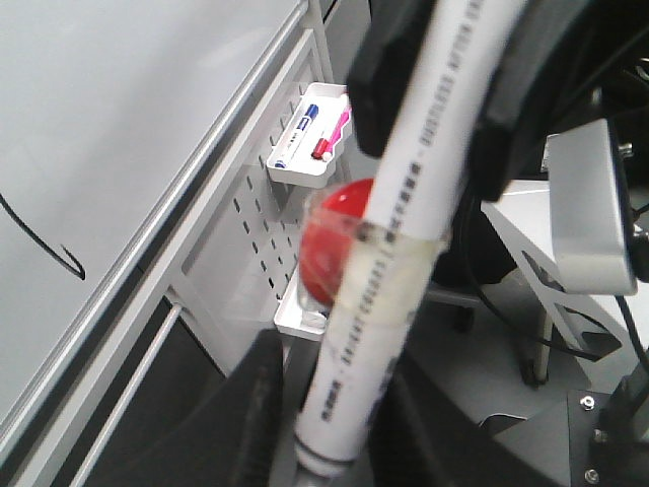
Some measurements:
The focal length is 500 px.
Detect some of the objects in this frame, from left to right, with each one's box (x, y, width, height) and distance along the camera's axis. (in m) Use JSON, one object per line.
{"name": "white plastic tray", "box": [266, 83, 87, 106], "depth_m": 0.651}
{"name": "white plastic tray", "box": [274, 271, 53, 70], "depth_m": 0.759}
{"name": "blue marker", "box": [275, 105, 43, 63], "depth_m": 0.706}
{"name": "red ball", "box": [299, 179, 74, 127], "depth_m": 0.100}
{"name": "pink marker", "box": [321, 105, 31, 57], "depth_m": 0.687}

